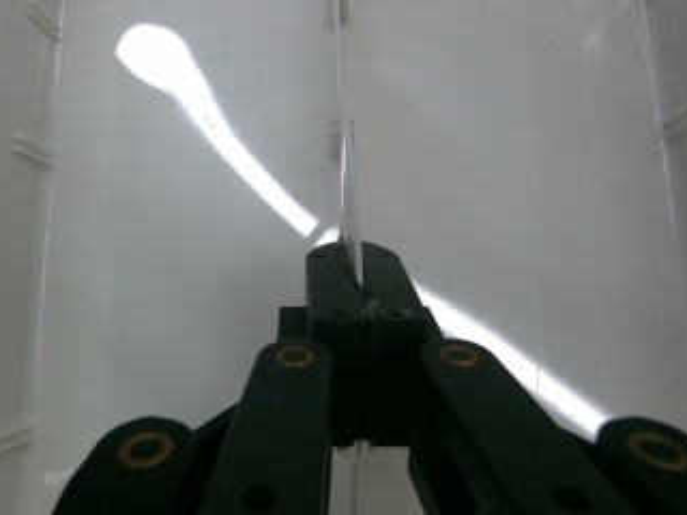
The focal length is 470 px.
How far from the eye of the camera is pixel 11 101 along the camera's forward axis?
0.549ft

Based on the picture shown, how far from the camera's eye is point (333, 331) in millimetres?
87

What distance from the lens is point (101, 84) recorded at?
188 millimetres

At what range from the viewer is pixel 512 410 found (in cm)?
6.8

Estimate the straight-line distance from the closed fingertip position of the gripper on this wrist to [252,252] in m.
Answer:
0.078

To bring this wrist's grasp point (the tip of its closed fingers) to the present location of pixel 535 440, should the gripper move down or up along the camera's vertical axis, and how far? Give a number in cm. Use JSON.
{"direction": "down", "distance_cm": 1.7}

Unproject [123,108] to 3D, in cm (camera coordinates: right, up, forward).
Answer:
(-9.1, 6.2, 18.7)

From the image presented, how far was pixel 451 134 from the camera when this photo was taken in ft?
0.619

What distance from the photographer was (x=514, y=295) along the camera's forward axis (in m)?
0.182

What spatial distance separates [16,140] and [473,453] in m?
0.192

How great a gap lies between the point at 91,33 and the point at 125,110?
0.127ft

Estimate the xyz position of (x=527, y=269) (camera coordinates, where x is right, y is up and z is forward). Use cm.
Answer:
(7.0, -0.4, 18.3)

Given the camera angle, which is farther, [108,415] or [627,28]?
[627,28]

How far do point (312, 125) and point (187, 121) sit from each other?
0.168 feet

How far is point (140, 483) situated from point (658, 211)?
201 millimetres

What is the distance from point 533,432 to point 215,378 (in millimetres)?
136

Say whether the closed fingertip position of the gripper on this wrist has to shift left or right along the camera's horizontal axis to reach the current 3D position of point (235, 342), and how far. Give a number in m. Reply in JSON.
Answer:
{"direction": "left", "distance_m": 0.043}

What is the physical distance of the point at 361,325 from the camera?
88mm

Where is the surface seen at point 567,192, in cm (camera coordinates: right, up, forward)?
(8.7, 2.5, 18.7)

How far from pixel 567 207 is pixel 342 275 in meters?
0.115

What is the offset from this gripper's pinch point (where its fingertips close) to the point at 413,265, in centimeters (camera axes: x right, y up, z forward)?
(2.6, 0.4, 6.9)

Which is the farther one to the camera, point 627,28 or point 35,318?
point 627,28

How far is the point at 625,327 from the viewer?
181 millimetres

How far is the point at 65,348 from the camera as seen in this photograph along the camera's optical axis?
176mm
